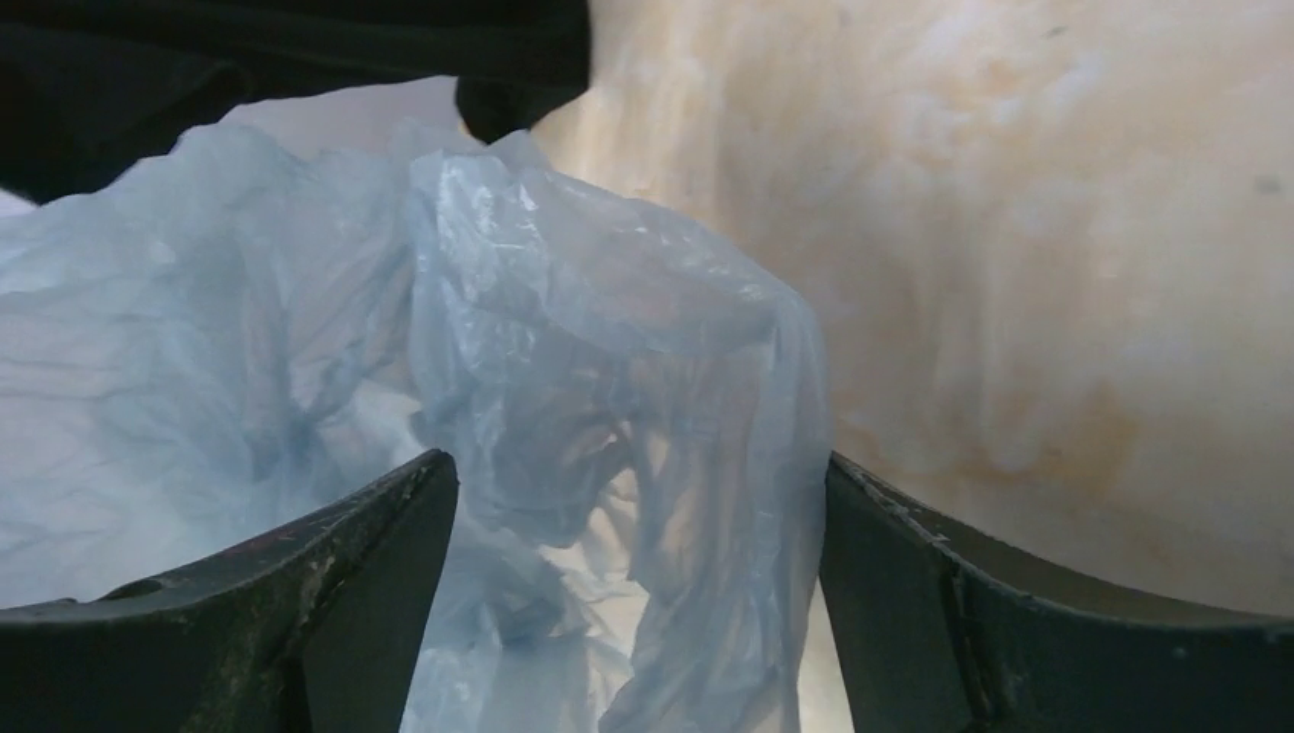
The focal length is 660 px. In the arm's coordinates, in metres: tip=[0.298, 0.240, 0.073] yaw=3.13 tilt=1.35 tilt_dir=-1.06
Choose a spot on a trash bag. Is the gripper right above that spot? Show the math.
Trash bag: at (611, 397)
Where the gripper would land: (638, 462)
Offset right in the picture ≈ -0.003 m
Offset up in the picture ≈ 0.015 m
Picture right, in the arm's axes = (cos(yaw), sin(yaw)) = (cos(3.13), sin(3.13)) = (-1.000, 0.012)
Picture up, in the arm's axes = (-sin(yaw), cos(yaw)) = (-0.012, -1.000)
Move = offset right × picture right + offset up × picture up = -0.003 × (-1.000, 0.012) + 0.015 × (-0.012, -1.000) = (0.003, -0.015) m
Target = tip + move = (0.298, 0.240) + (0.003, -0.015) = (0.301, 0.225) m
Length of the move = √(0.003² + (-0.015)²) = 0.015 m
Lined up (within 0.02 m)? 0.015 < 0.02, so yes
